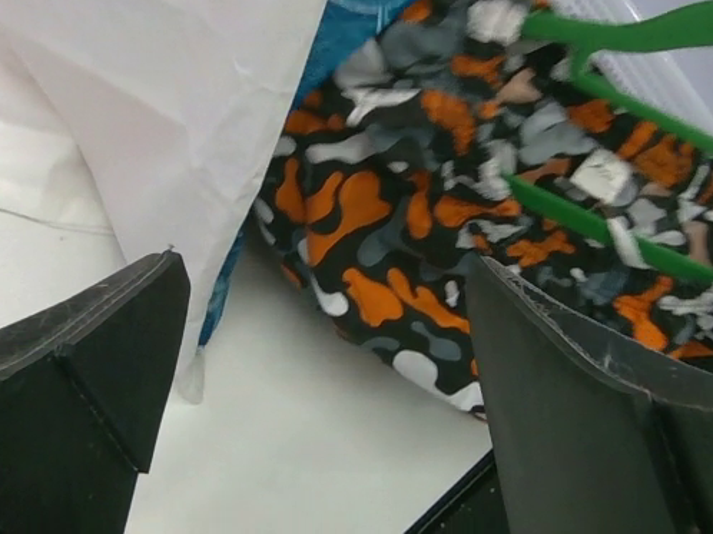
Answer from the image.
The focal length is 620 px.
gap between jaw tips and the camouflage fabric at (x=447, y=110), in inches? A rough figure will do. 7 inches
